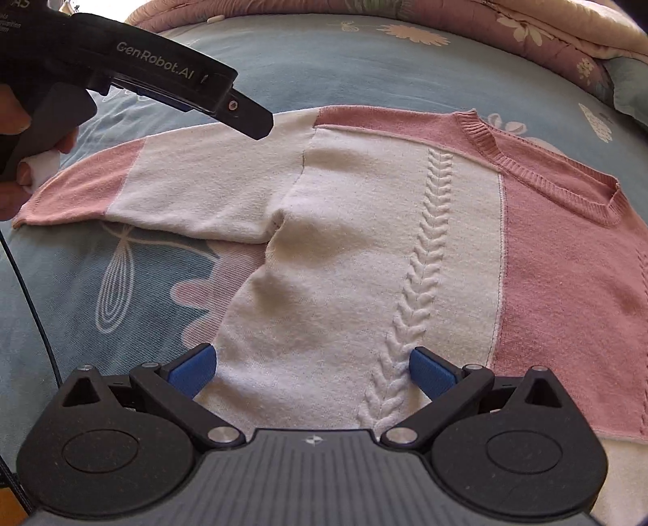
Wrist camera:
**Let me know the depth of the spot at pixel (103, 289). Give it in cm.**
I'd say 19.1 cm.

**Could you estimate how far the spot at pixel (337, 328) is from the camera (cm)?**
I'd estimate 16.4 cm.

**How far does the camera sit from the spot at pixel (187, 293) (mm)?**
Estimated at 185 mm.

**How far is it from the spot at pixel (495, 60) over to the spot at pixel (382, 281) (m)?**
About 0.568 m, straight-line.

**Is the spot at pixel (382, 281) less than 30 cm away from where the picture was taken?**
yes

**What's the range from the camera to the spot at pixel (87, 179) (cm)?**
The camera is 25.6 cm from the spot at pixel (87, 179).

